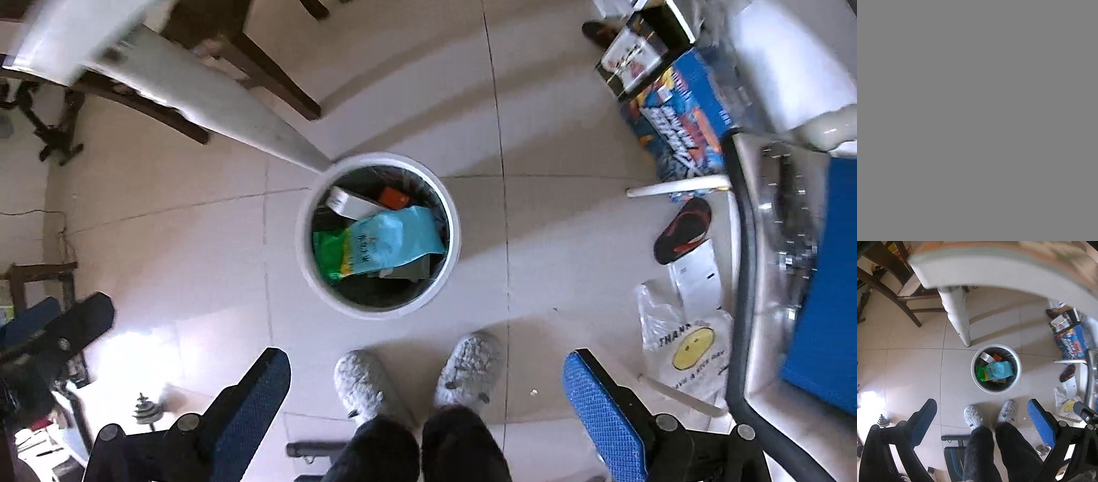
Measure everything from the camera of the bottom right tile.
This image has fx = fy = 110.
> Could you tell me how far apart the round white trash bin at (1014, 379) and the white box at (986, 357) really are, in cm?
18.8 cm
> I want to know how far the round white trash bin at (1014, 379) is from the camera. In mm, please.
559 mm
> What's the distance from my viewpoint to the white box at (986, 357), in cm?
56.7 cm
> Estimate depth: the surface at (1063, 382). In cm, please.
80.3 cm
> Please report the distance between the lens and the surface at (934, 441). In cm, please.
75.0 cm
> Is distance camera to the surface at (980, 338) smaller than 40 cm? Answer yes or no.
no
